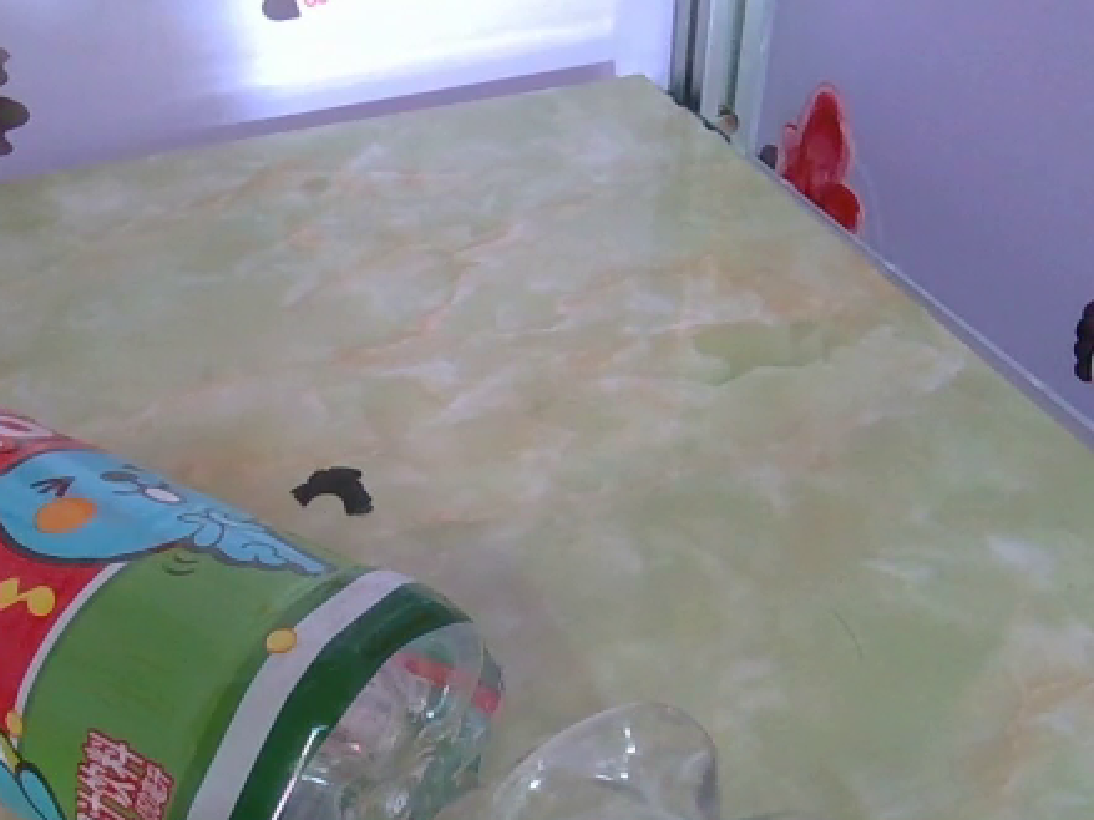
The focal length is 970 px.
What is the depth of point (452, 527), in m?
0.236
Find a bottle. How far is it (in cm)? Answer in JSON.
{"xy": [233, 714], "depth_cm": 12.6}
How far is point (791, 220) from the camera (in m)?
0.341
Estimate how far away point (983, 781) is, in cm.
18.7
